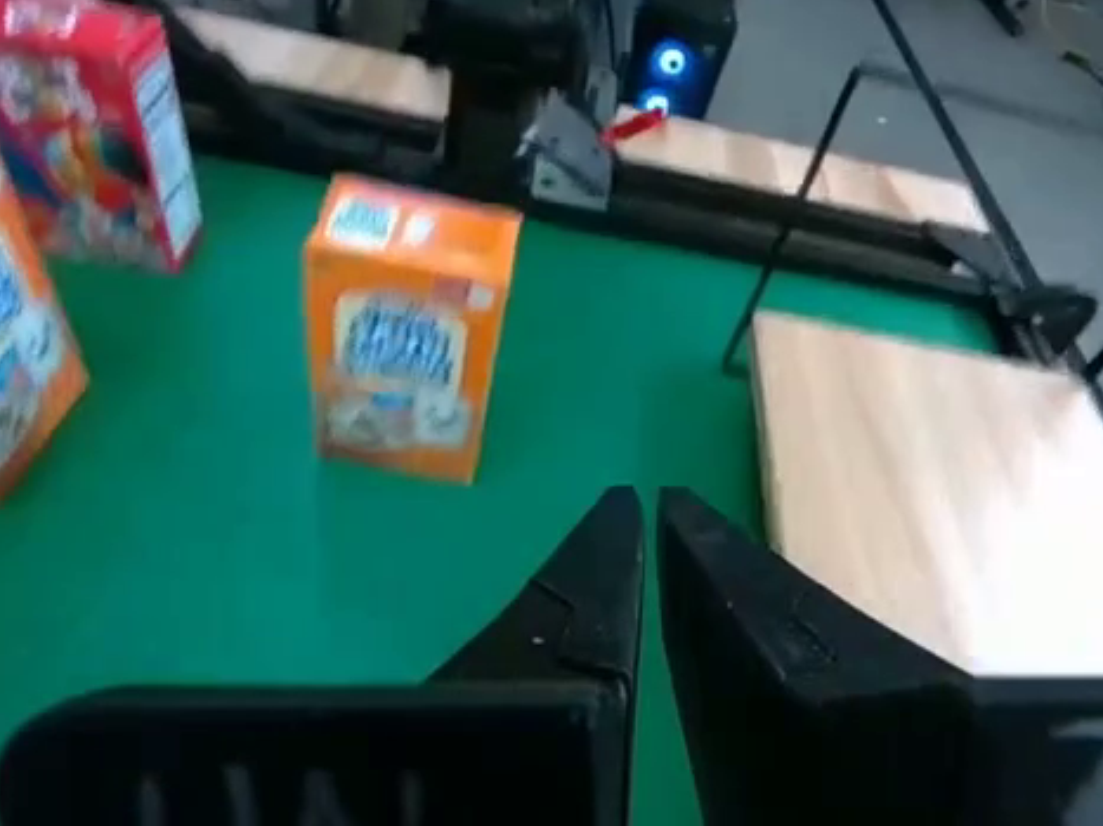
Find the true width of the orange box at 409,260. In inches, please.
2.8 inches
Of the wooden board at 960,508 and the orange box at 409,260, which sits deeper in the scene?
the wooden board
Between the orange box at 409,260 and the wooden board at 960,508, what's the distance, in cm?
26.3 centimetres
